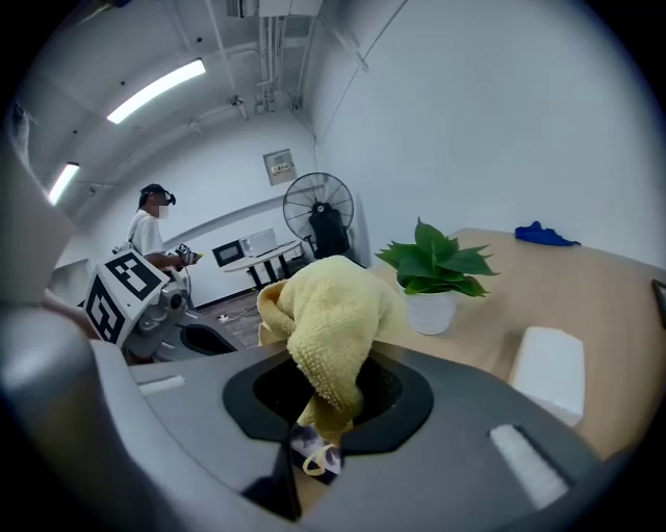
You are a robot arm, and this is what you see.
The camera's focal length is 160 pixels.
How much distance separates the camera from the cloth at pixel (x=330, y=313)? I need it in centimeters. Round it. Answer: 8
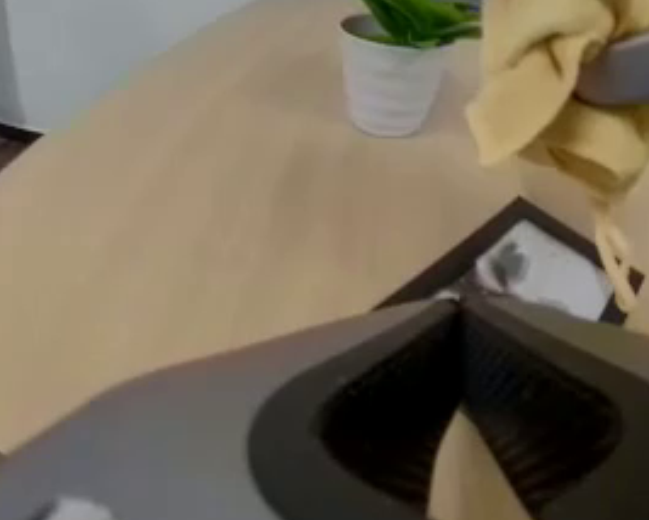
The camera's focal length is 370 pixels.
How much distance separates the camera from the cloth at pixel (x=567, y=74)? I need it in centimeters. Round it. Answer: 9
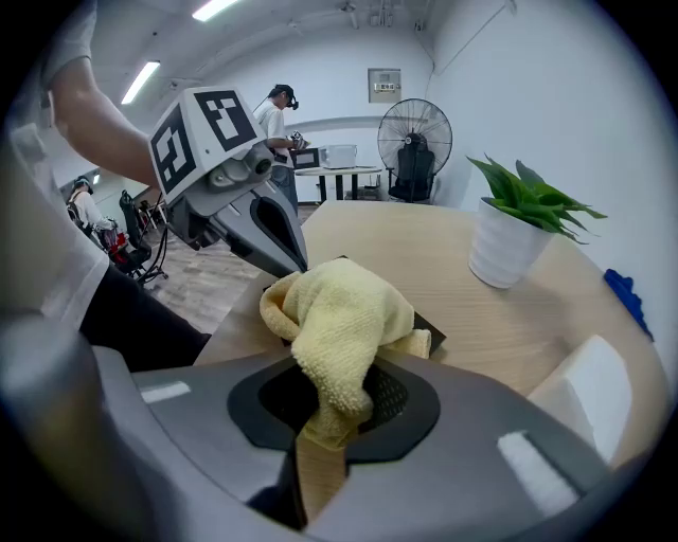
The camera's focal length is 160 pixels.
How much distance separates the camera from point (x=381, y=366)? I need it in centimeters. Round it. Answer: 7
